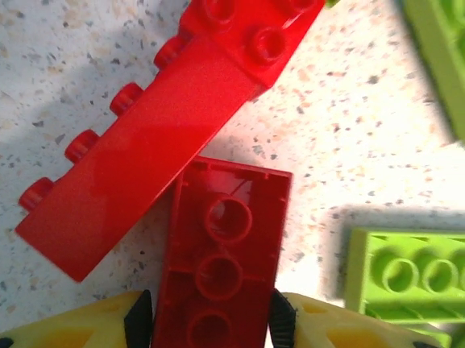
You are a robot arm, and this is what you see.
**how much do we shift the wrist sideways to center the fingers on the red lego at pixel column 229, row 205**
right 0.5 centimeters

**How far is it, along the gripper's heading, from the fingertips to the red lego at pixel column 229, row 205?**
1.1 centimeters

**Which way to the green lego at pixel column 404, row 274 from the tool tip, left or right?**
right

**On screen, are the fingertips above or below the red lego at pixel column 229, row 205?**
below

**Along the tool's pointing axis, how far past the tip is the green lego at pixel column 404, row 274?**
2.0 centimeters

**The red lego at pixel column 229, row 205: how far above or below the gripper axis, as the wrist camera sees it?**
up 2.9 centimeters

